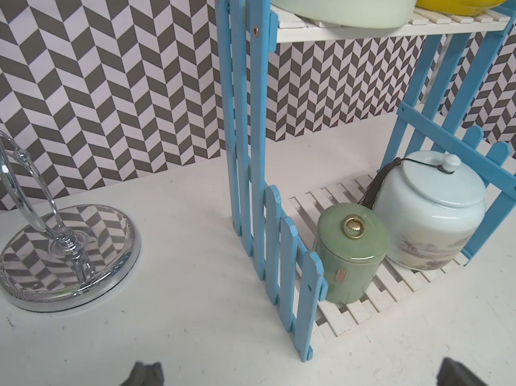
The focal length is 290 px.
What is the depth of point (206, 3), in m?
0.400
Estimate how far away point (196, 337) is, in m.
0.321
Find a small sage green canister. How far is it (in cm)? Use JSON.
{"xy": [352, 236], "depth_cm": 31.3}
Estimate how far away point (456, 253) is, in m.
0.370
